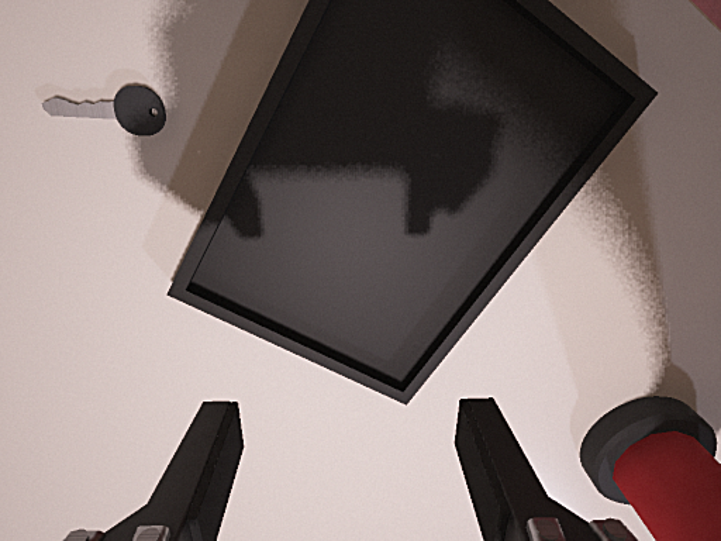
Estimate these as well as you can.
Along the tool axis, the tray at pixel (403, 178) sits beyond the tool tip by 11.8 cm.
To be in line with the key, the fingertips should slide 10.9 cm to the left.
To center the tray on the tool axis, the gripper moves 3.0 cm to the right and 5.8 cm up.
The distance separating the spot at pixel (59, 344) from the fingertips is 21.8 cm.
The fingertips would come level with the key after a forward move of 11.3 cm.
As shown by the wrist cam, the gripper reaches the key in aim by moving up.
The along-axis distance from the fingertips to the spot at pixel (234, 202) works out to 11.6 cm.
